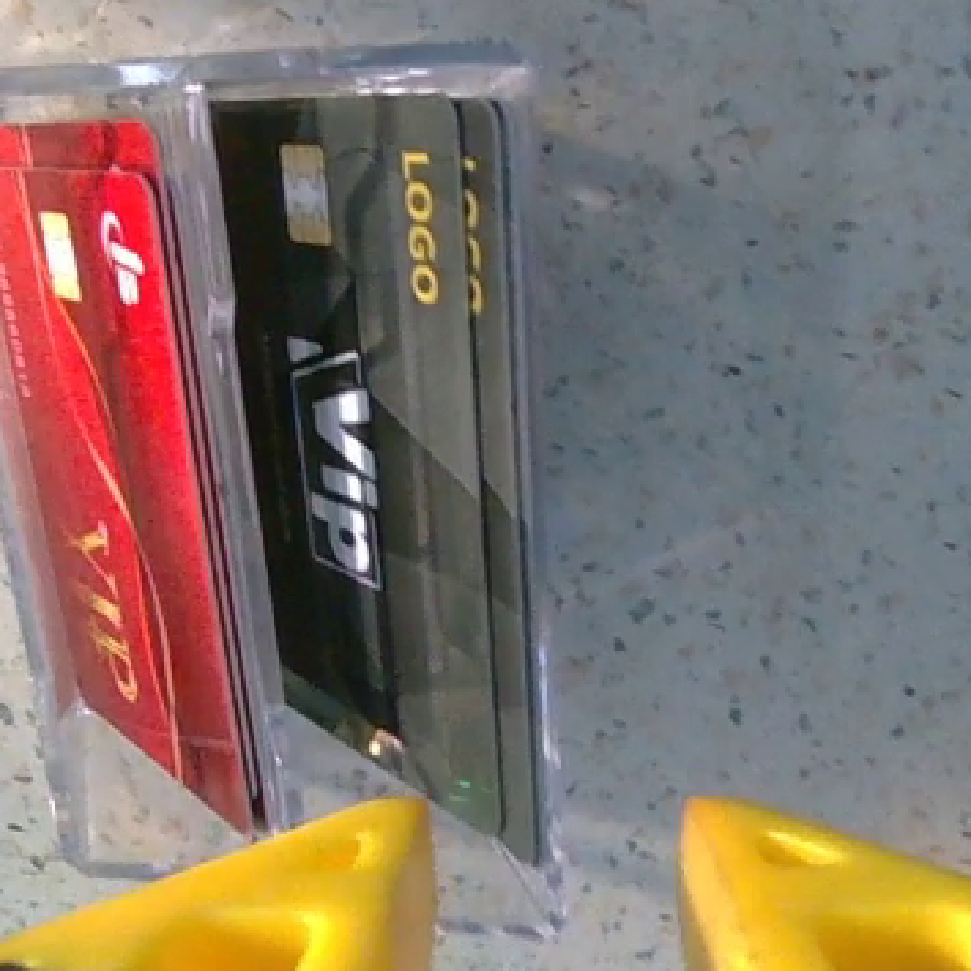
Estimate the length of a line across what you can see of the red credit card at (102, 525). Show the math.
Physical size: about 8.8 cm
Endpoints: (42, 129), (136, 743)
Size in the image = sqrt((136 - 42)^2 + (743 - 129)^2) = 621 px
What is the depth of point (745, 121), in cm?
16.1
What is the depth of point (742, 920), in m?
0.068
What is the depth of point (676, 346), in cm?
17.2
